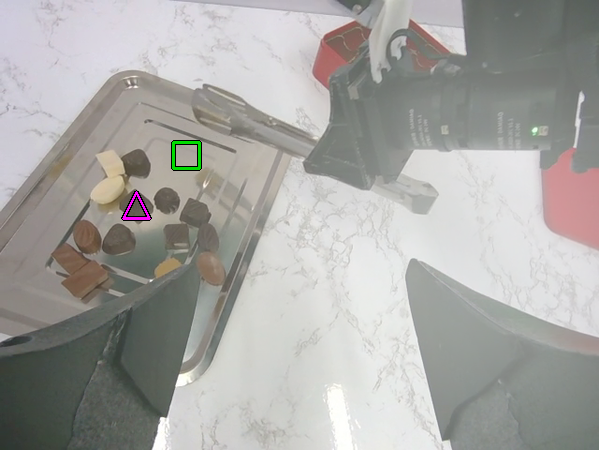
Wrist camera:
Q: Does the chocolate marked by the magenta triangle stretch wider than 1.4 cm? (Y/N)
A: Y
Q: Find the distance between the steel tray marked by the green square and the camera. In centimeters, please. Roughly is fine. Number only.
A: 46
